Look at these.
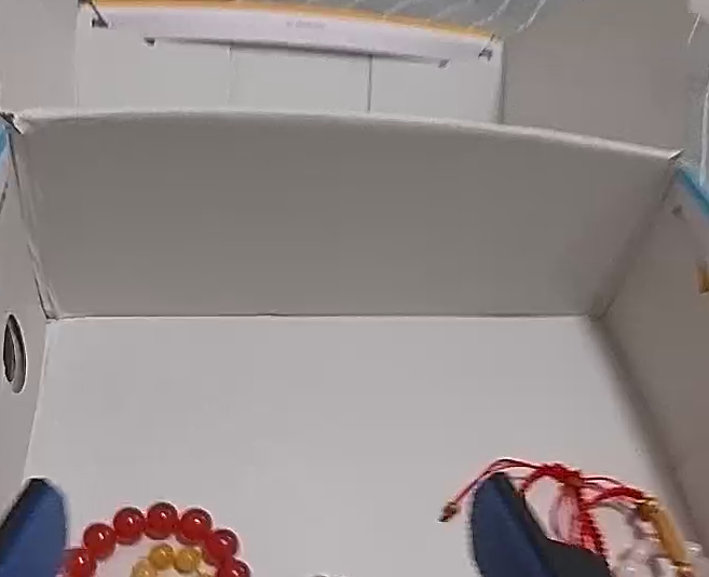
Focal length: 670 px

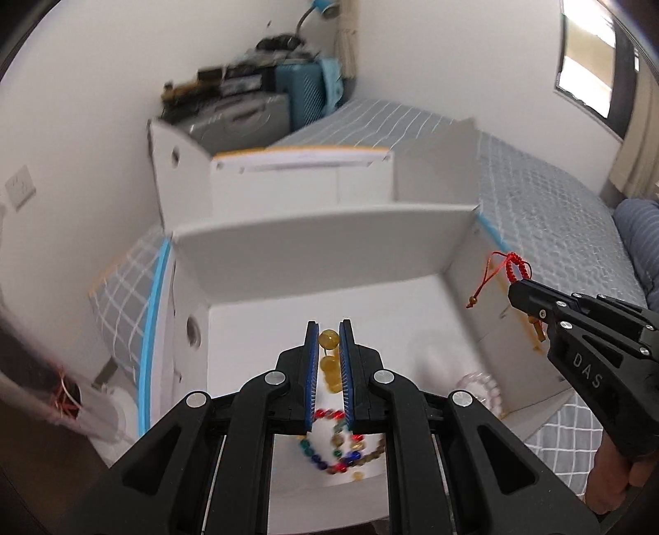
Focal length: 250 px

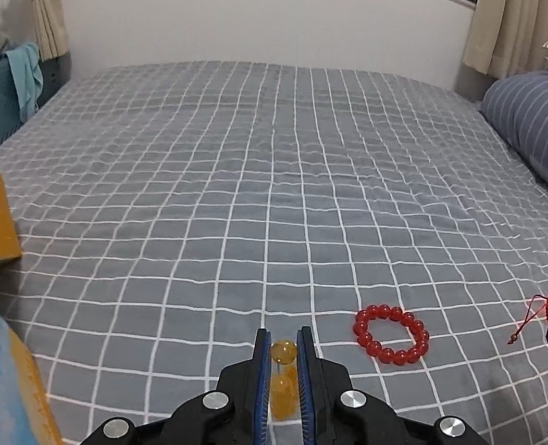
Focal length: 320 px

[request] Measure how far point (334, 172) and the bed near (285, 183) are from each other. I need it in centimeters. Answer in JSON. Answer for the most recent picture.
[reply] {"estimate_cm": 9.9}
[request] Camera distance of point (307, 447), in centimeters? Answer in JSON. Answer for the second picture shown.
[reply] {"estimate_cm": 19.2}
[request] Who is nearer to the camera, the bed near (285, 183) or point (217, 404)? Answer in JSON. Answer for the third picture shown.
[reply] {"estimate": "point (217, 404)"}
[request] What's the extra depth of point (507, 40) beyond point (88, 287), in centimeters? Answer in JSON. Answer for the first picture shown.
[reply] {"estimate_cm": 21.9}
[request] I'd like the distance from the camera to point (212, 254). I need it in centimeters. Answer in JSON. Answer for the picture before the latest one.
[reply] {"estimate_cm": 22.5}
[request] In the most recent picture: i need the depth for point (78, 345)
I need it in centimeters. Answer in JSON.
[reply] {"estimate_cm": 24.0}
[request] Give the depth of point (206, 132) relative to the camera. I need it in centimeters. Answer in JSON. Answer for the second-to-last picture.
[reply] {"estimate_cm": 51.0}
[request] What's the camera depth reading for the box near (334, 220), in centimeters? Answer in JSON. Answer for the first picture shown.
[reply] {"estimate_cm": 30.8}
